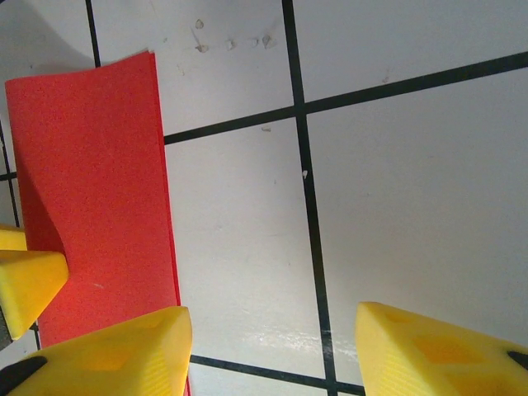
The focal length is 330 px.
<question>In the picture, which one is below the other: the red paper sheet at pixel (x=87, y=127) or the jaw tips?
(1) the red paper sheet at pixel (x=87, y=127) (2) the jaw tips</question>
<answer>2</answer>
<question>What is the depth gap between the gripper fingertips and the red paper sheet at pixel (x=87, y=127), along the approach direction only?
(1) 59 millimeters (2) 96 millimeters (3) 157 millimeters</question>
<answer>2</answer>
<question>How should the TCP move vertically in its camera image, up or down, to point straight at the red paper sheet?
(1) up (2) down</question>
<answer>1</answer>
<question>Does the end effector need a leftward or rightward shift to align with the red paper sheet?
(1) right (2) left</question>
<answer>2</answer>
